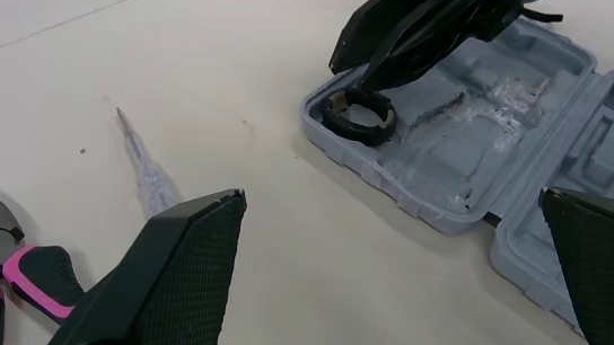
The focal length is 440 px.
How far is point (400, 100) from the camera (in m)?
0.275
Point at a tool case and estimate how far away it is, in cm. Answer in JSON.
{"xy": [515, 115], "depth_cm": 28.5}
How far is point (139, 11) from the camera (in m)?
0.330
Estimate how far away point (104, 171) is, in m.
0.235
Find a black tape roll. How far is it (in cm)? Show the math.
Location: (340, 100)
Edges: (323, 103), (395, 127)
Size in pixels = √((395 − 323)² + (127 − 103)²) = 76 px
Physical size ≈ 4.5 cm
Depth = focal length × physical size / size in pixels = 440 × 4.5 / 76 = 26.1 cm
